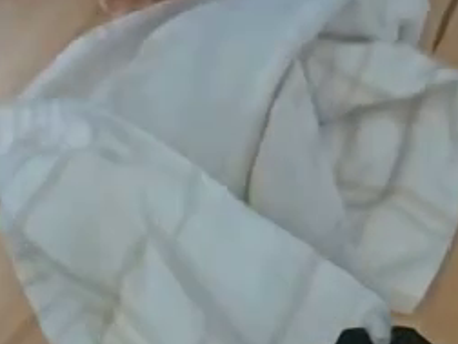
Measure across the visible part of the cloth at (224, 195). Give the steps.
Real size: about 30.8 cm
Edge pixels: (31, 302), (454, 69)
Apparent size = sqrt((454 - 31)^2 + (302 - 69)^2) = 483 px
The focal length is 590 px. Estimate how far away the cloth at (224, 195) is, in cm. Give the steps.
Depth = focal length * real size / apparent size = 590 * 30.8 / 483 = 37.6 cm
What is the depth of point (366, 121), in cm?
38.8
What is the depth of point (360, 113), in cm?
39.2
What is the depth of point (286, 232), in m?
0.354
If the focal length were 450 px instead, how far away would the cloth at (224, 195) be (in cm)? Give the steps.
Depth = focal length * real size / apparent size = 450 * 30.8 / 483 = 28.7 cm
